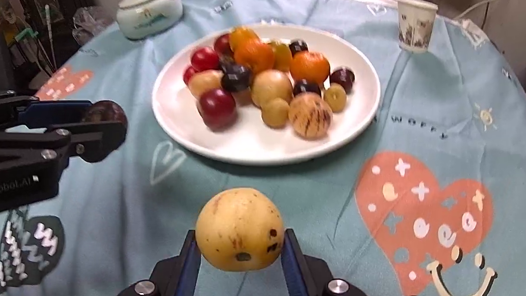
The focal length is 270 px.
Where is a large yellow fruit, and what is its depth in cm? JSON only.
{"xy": [240, 228], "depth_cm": 10.0}
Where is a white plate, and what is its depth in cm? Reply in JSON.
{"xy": [247, 142], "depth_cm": 25.5}
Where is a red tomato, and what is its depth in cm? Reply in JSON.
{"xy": [203, 58], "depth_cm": 27.6}
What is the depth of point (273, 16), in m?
0.426
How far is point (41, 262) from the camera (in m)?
0.206
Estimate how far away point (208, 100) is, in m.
0.248
